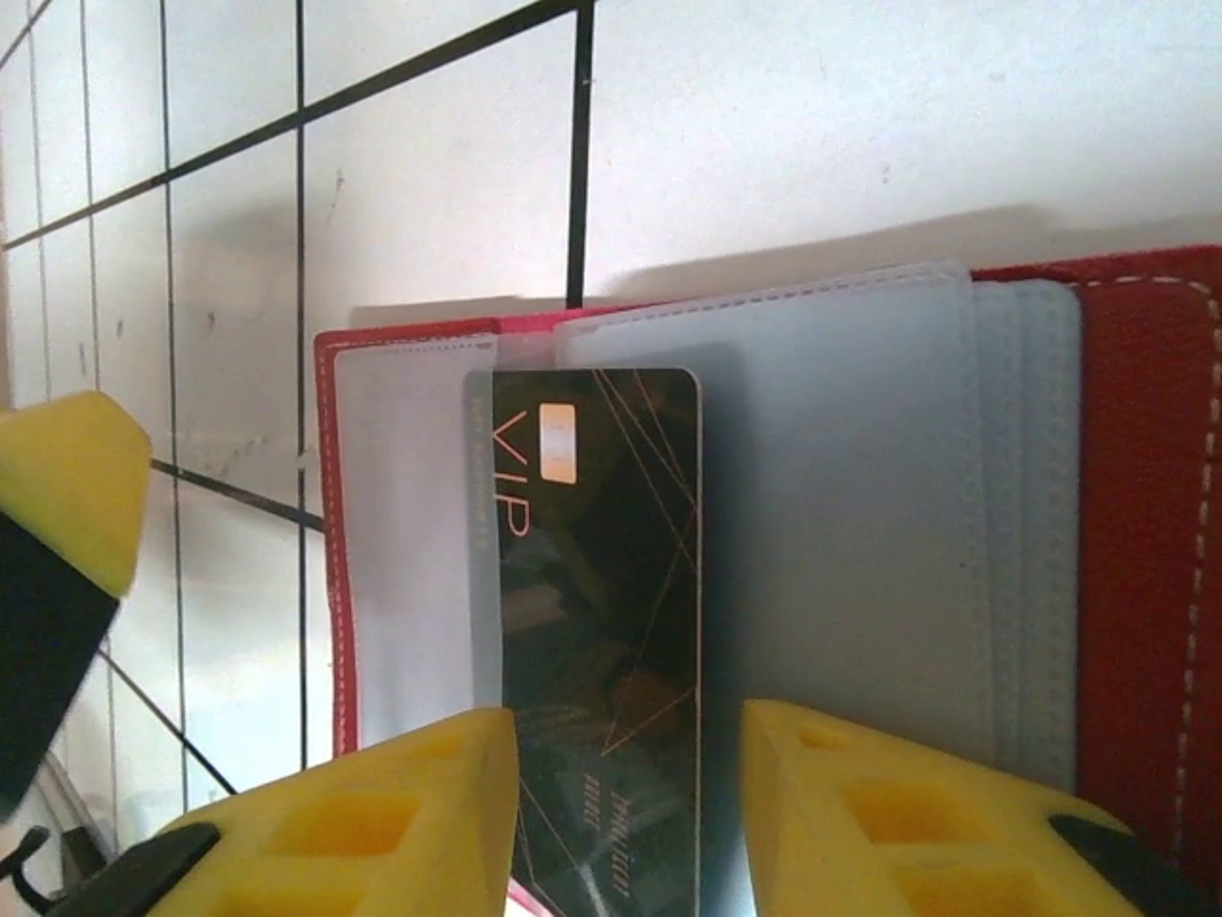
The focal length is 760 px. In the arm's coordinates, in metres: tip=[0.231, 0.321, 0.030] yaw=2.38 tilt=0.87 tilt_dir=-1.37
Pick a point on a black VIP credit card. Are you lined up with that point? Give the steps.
Black VIP credit card: at (596, 575)
Spot straight below the gripper: (669, 727)
Error right in the picture ≈ -0.012 m
Error up in the picture ≈ 0.019 m
Picture right, in the arm's axes = (cos(yaw), sin(yaw)) = (cos(2.38), sin(2.38)) = (-0.724, 0.690)
Picture up, in the arm's axes = (-sin(yaw), cos(yaw)) = (-0.690, -0.724)
Move = error right * picture right + error up * picture up = -0.012 * (-0.724, 0.690) + 0.019 * (-0.690, -0.724) = (-0.004, -0.022) m
Goal = tip + move = (0.231, 0.321) + (-0.004, -0.022) = (0.227, 0.299) m
Distance to move = sqrt((-0.004)^2 + (-0.022)^2) = 0.022 m
Lined up (within 0.02 m)? 0.022 >= 0.02, so no
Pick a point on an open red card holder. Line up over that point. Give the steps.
Open red card holder: at (1146, 575)
Spot straight below the gripper: (669, 727)
Error right in the picture ≈ 0.051 m
Error up in the picture ≈ 0.024 m
Picture right, in the arm's axes = (cos(yaw), sin(yaw)) = (cos(2.38), sin(2.38)) = (-0.724, 0.690)
Picture up, in the arm's axes = (-sin(yaw), cos(yaw)) = (-0.690, -0.724)
Move = error right * picture right + error up * picture up = 0.051 * (-0.724, 0.690) + 0.024 * (-0.690, -0.724) = (-0.053, 0.018) m
Goal = tip + move = (0.231, 0.321) + (-0.053, 0.018) = (0.178, 0.339) m
Distance to move = sqrt((-0.053)^2 + 0.018^2) = 0.056 m
Lined up already (within 0.02 m)? 0.056 >= 0.02, so no
